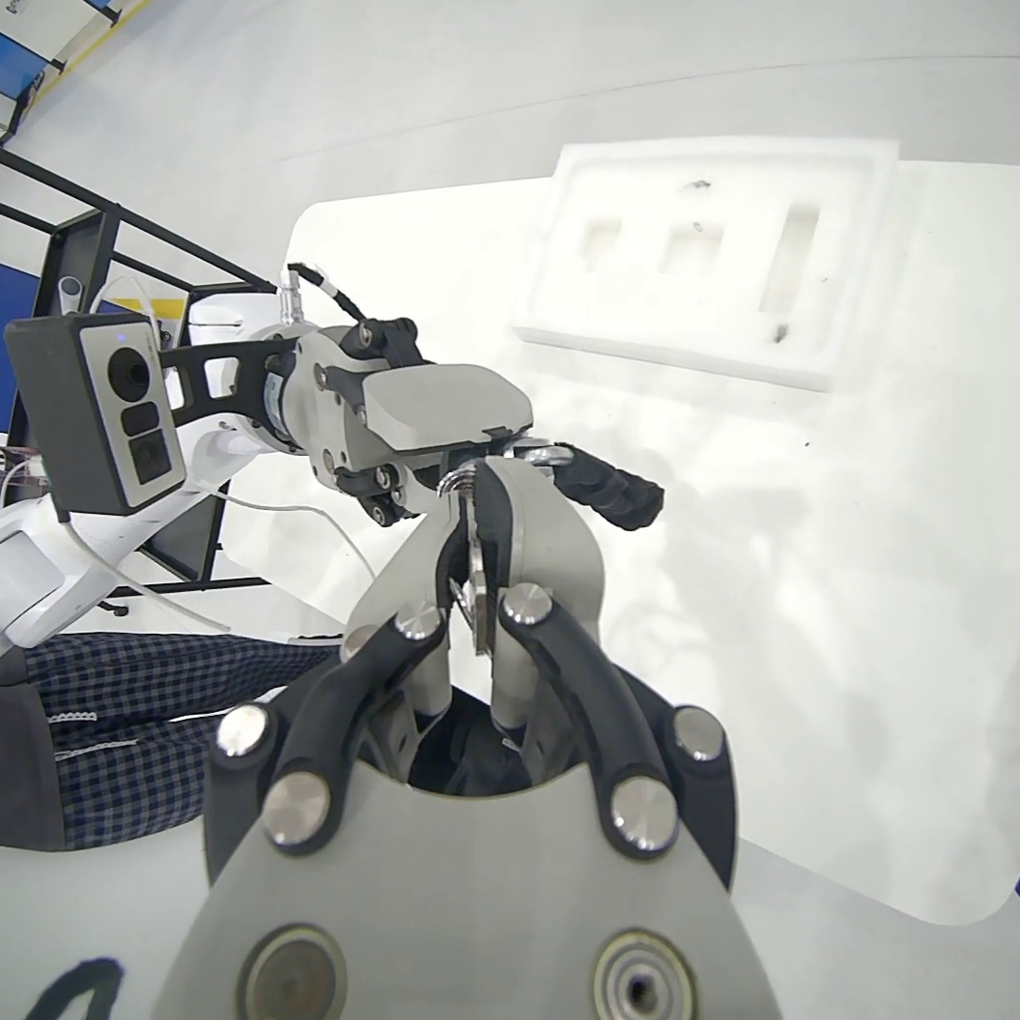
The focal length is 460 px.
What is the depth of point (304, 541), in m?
0.669
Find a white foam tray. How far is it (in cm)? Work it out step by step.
Location: (725, 256)
Endpoints: (543, 213), (867, 268)
Apparent size = √((867 − 543)² + (268 − 213)²) = 329 px
True size ≈ 30.4 cm
Depth = focal length × true size / apparent size = 460 × 30.4 / 329 = 42.5 cm
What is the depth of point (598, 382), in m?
0.482
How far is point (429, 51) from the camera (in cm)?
141.9
